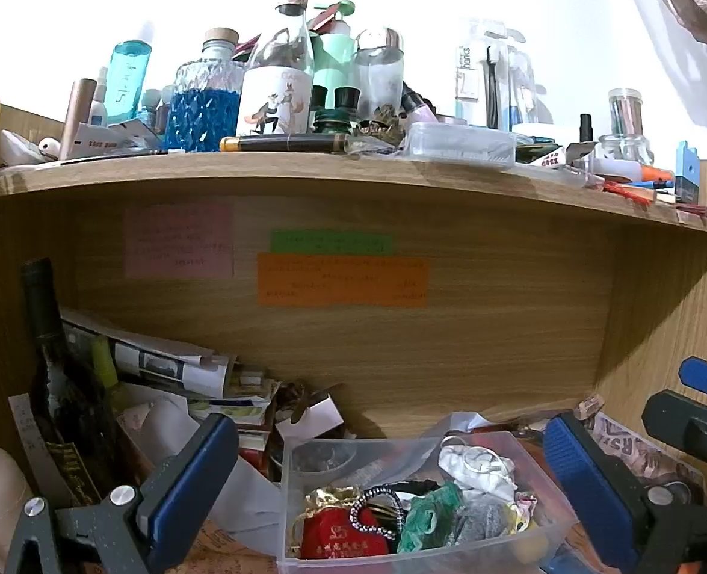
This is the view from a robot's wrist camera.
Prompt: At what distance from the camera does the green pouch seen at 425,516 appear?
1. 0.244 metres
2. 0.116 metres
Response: 1. 0.244 metres

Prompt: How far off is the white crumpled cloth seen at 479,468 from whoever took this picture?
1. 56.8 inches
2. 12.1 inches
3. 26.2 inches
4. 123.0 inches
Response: 2. 12.1 inches

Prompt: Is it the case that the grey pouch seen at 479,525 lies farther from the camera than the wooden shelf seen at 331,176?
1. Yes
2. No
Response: 1. Yes

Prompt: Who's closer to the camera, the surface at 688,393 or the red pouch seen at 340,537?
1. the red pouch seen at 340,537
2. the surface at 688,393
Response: 1. the red pouch seen at 340,537

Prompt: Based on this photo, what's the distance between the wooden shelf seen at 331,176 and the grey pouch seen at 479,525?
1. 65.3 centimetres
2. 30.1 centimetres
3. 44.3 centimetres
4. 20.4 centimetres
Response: 2. 30.1 centimetres

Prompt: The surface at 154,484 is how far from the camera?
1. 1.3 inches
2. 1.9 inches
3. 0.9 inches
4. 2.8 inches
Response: 4. 2.8 inches

